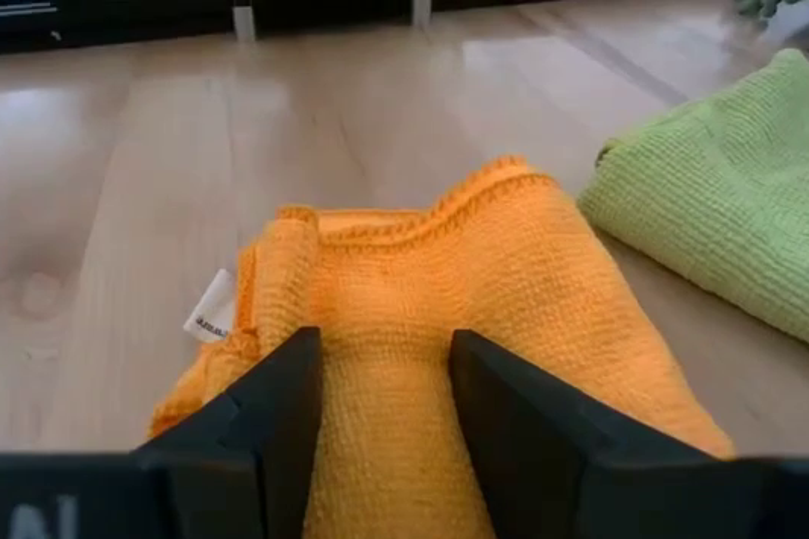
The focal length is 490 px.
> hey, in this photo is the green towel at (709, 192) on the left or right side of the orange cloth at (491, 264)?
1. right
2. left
1
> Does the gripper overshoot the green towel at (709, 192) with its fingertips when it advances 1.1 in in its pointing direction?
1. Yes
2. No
2
